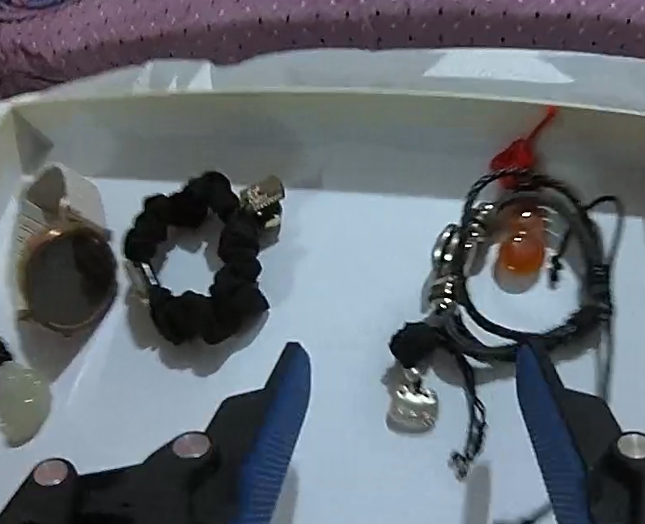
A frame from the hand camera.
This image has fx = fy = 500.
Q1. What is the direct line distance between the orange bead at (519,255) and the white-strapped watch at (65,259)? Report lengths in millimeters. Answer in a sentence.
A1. In the real scene, the orange bead at (519,255) and the white-strapped watch at (65,259) are separated by 165 millimeters, point to point.

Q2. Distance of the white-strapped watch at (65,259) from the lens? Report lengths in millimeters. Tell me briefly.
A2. The depth of the white-strapped watch at (65,259) is 171 millimeters.

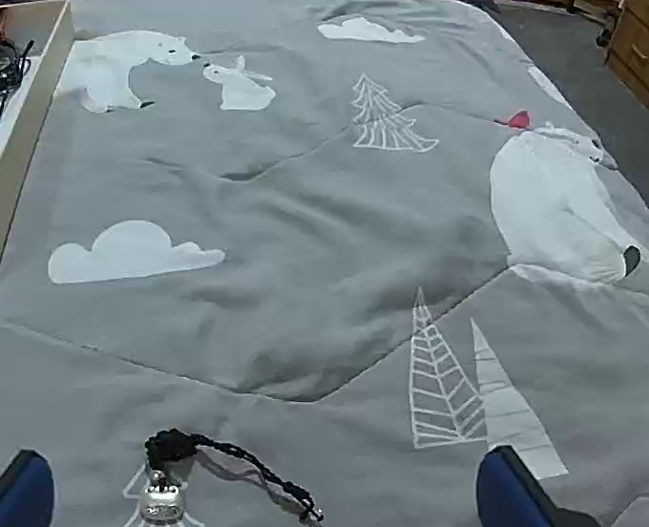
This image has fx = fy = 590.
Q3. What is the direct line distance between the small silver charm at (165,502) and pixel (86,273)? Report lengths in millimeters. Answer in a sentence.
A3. In the real scene, the small silver charm at (165,502) and pixel (86,273) are separated by 113 millimeters, point to point.

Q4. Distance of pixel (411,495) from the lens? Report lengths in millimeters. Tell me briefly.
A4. The depth of pixel (411,495) is 205 millimeters.

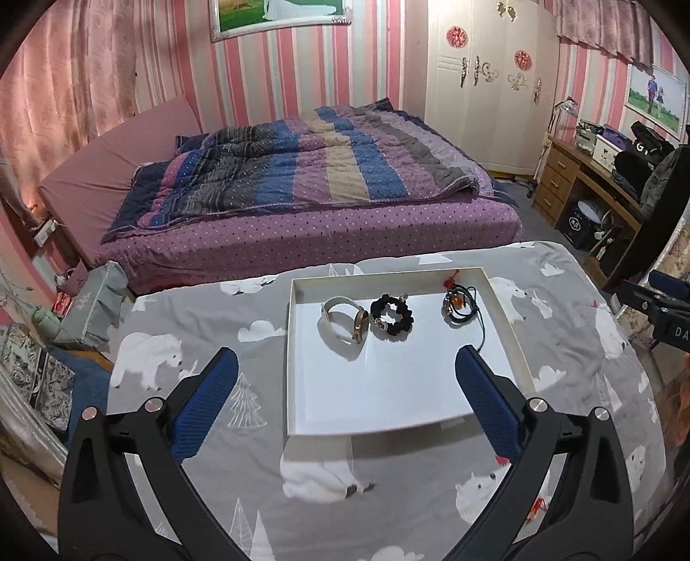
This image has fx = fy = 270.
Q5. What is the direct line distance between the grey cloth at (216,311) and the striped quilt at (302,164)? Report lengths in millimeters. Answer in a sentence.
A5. In the real scene, the grey cloth at (216,311) and the striped quilt at (302,164) are separated by 1086 millimeters, point to point.

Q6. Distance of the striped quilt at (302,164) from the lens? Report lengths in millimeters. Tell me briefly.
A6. The depth of the striped quilt at (302,164) is 1285 millimeters.

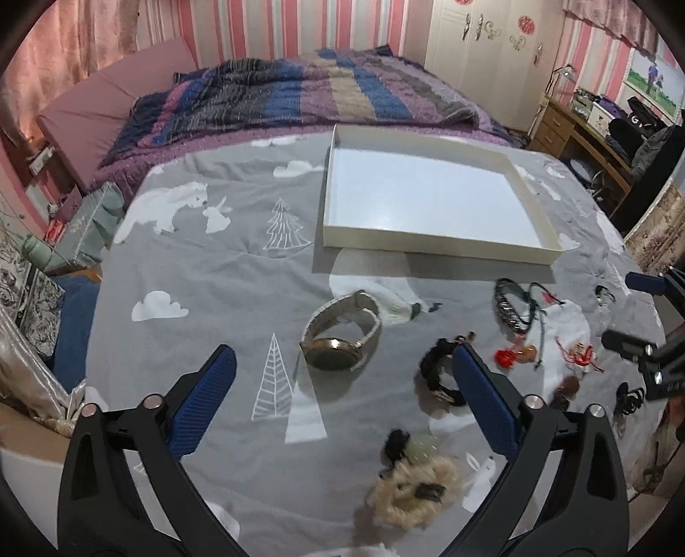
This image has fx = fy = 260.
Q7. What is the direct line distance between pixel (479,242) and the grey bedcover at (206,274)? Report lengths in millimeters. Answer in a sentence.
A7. In the real scene, pixel (479,242) and the grey bedcover at (206,274) are separated by 300 millimeters, point to point.

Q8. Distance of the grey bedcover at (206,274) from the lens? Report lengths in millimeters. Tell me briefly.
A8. The depth of the grey bedcover at (206,274) is 256 millimeters.

